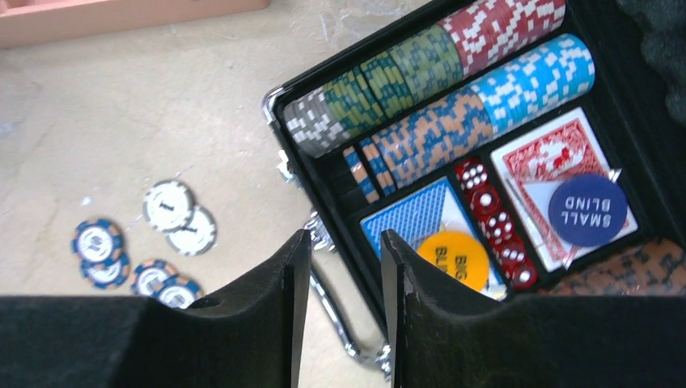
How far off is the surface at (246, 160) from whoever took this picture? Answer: 26.5 cm.
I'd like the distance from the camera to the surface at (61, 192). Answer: 27.5 cm.
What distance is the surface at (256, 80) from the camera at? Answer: 26.0 cm.
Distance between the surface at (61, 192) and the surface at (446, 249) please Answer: 29.6 cm.
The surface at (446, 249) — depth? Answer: 22.5 cm.
